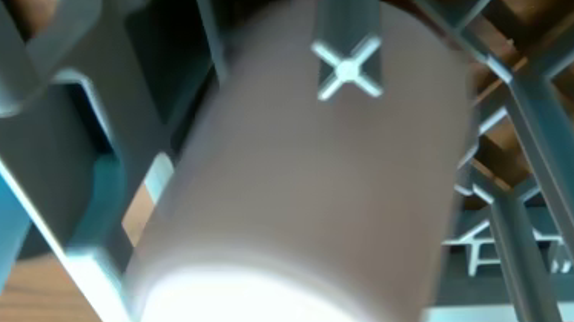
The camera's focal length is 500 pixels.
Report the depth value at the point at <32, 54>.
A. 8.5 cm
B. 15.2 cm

A. 8.5 cm

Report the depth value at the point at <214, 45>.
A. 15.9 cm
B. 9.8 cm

A. 15.9 cm

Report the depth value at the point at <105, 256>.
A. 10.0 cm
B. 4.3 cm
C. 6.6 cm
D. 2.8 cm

A. 10.0 cm

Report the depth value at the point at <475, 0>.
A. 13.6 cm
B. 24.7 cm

A. 13.6 cm

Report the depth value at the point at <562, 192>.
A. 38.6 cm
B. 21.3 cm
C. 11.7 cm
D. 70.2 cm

C. 11.7 cm

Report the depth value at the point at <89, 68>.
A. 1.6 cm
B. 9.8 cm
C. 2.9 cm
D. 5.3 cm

B. 9.8 cm

